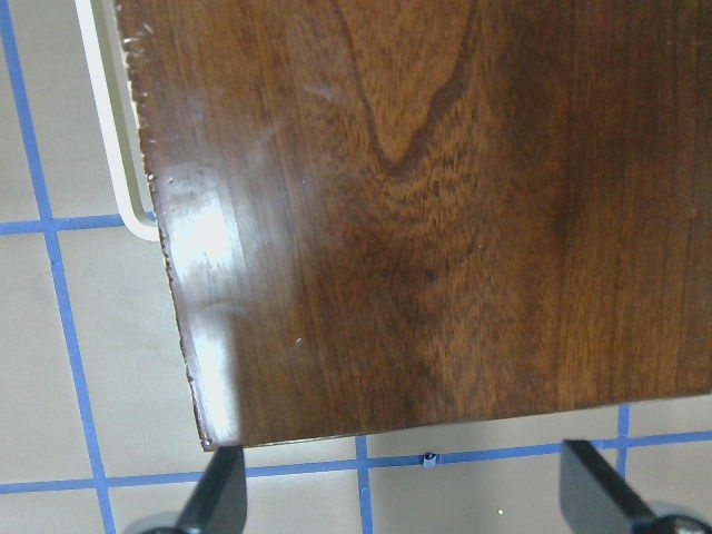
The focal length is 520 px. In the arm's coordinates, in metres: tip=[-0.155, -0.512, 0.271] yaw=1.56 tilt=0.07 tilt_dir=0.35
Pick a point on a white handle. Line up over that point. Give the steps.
White handle: at (92, 21)
Spot straight below the gripper: (384, 371)
Offset right in the image ≈ -0.134 m
Offset up in the image ≈ 0.162 m
Image right, in the arm's axes = (cos(yaw), sin(yaw)) = (cos(1.56), sin(1.56)) = (0.011, 1.000)
Image up, in the arm's axes = (-sin(yaw), cos(yaw)) = (-1.000, 0.011)
Move = offset right * image right + offset up * image up = -0.134 * (0.011, 1.000) + 0.162 * (-1.000, 0.011) = (-0.163, -0.132) m
New position = tip + move = (-0.155, -0.512) + (-0.163, -0.132) = (-0.318, -0.644) m
Distance to move = sqrt((-0.163)^2 + (-0.132)^2) = 0.210 m
Lined up to begin with (within 0.02 m)? 0.210 >= 0.02, so no
